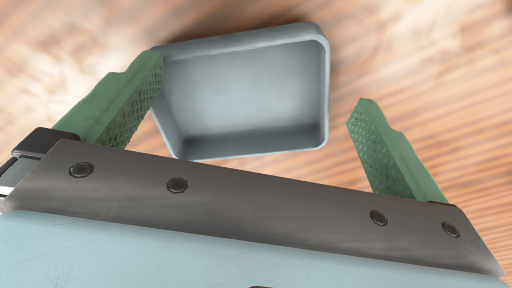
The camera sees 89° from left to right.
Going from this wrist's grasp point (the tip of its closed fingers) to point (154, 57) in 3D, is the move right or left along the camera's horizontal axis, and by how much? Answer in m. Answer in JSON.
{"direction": "left", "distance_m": 0.054}

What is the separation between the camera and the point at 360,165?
0.739 feet

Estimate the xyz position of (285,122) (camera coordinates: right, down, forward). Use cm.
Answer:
(2.2, -1.6, 19.5)

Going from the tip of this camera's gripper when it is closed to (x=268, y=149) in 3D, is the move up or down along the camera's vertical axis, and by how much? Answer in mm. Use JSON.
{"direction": "down", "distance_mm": 34}

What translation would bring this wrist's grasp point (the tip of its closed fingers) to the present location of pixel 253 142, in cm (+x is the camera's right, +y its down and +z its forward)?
(-0.6, 2.9, 4.2)

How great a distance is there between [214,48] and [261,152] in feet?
0.251

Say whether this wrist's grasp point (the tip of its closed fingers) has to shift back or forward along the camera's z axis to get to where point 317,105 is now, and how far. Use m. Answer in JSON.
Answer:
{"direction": "forward", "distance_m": 0.032}

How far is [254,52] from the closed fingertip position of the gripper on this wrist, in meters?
0.030

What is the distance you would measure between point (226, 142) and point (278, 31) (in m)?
0.089

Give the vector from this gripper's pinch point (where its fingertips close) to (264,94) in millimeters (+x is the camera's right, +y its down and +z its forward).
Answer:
(2, -4, 31)

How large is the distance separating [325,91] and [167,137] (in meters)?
0.106

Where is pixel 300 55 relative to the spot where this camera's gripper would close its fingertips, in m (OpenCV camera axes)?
(0.024, -0.025, 0.013)

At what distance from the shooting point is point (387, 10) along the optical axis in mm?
148

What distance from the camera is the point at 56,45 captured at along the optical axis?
16.5 centimetres

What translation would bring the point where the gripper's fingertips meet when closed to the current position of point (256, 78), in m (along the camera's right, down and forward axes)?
(-0.003, -0.013, 0.023)

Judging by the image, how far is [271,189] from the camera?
0.065 m

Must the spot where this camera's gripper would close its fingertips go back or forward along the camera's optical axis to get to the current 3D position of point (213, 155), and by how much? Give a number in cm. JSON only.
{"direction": "forward", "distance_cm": 3.8}

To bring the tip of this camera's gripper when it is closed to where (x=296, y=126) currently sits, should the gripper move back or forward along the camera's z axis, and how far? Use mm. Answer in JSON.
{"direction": "forward", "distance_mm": 46}

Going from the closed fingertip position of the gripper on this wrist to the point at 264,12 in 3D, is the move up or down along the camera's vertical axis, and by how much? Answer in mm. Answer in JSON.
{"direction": "up", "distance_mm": 45}

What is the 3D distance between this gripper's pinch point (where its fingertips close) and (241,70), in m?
0.030
